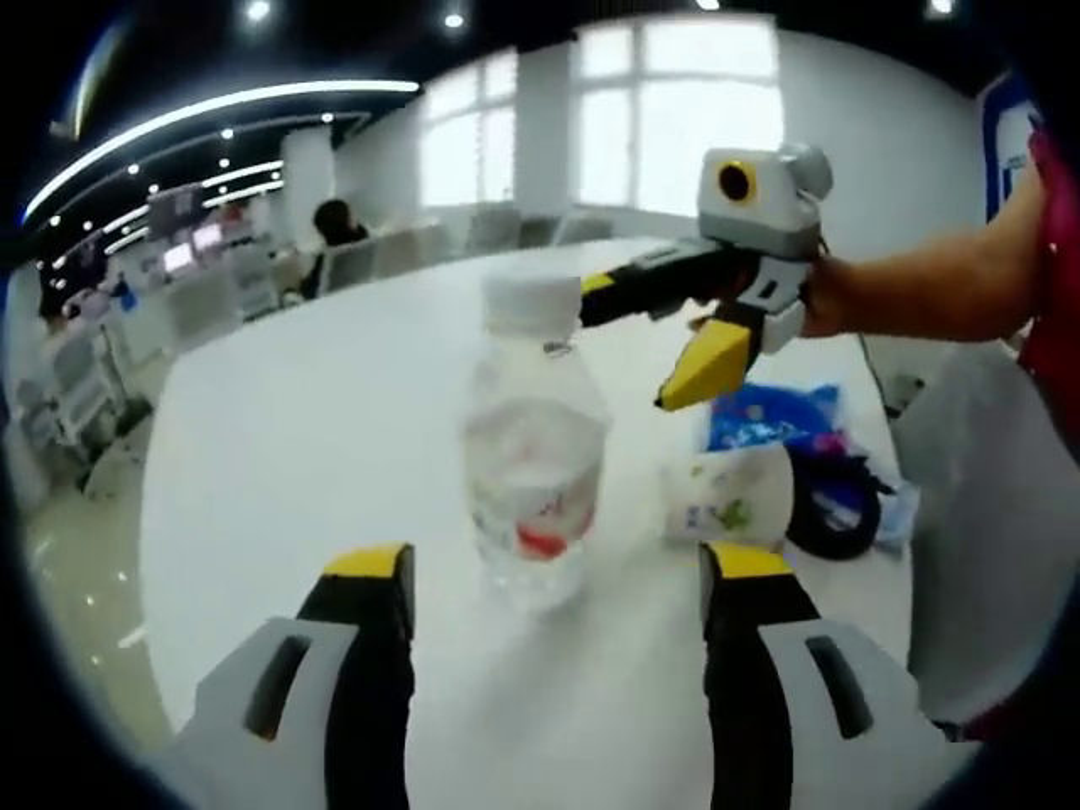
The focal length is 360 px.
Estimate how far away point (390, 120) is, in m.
3.484
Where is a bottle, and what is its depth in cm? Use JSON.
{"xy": [537, 421], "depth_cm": 11.6}
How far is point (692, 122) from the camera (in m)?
1.867
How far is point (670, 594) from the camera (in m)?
0.185
